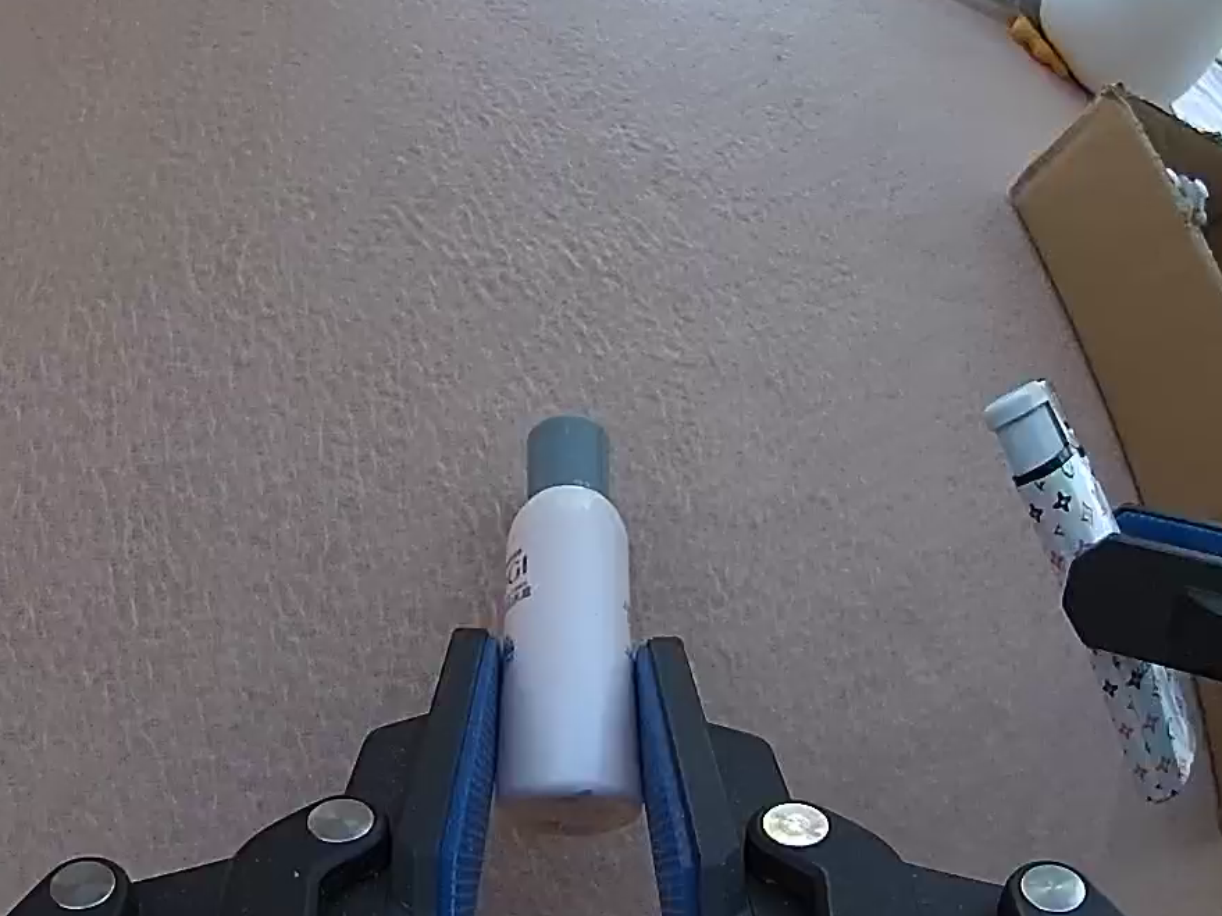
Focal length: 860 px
**To pick up the white bottle, how wide is it across in centimetres?**
2

**What is the Euclidean distance between the white bottle near (566, 648) and the pink mat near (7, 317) in centimetres?**
13

**How far from the camera would you say the white bottle is in centimetres?**
12

